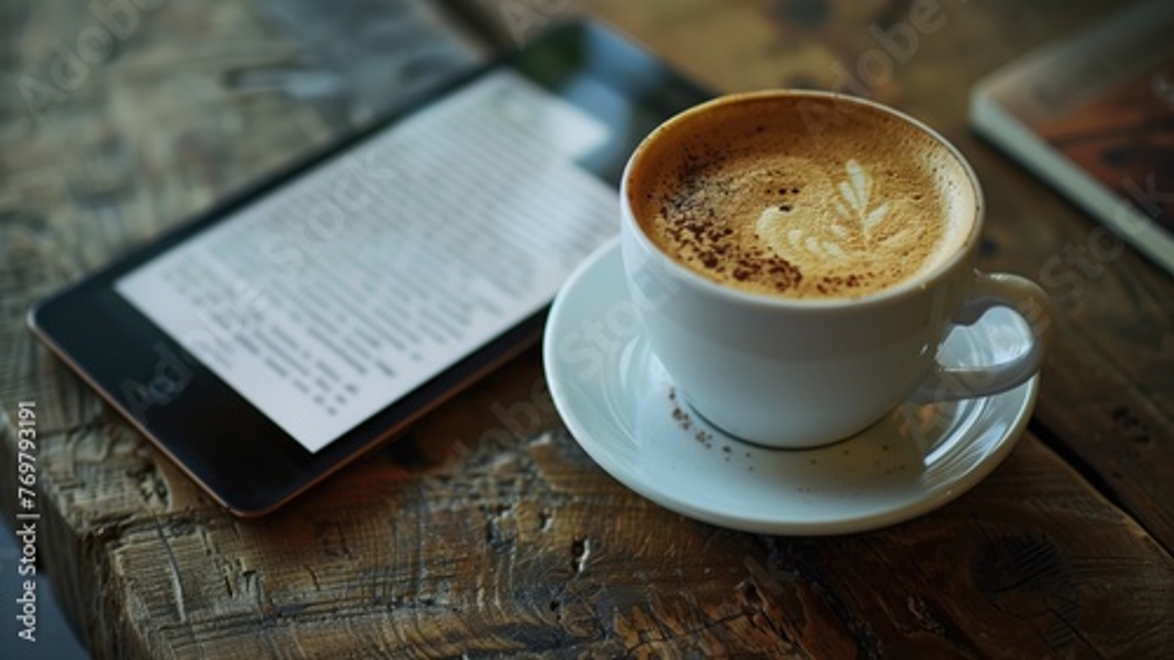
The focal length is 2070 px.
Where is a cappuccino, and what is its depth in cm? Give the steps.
Position in the image: (801, 198)
Edges: (628, 184), (975, 207)
Size in the image = √((975 − 628)² + (207 − 184)²) = 348 px
Actual size ≈ 9.5 cm
Distance = focal length × actual size ÷ size in the image = 2070 × 9.5 ÷ 348 = 56.5 cm
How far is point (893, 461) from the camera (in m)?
0.566
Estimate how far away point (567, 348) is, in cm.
59.6
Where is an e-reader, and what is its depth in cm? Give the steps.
Position in the image: (365, 268)
Edges: (130, 419), (679, 76)
Size in the image = √((679 − 130)² + (419 − 76)²) = 647 px
Actual size ≈ 20.5 cm
Distance = focal length × actual size ÷ size in the image = 2070 × 20.5 ÷ 647 = 65.6 cm
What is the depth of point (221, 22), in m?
0.780
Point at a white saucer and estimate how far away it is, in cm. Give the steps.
Position in the image: (745, 473)
Edges: (552, 388), (994, 468)
Size in the image = √((994 − 552)² + (468 − 388)²) = 449 px
Actual size ≈ 12.4 cm
Distance = focal length × actual size ÷ size in the image = 2070 × 12.4 ÷ 449 = 57.2 cm
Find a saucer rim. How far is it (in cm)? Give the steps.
Position in the image: (764, 522)
Edges: (548, 386), (975, 485)
Size in the image = √((975 − 548)² + (485 − 386)²) = 438 px
Actual size ≈ 11.8 cm
Distance = focal length × actual size ÷ size in the image = 2070 × 11.8 ÷ 438 = 55.8 cm
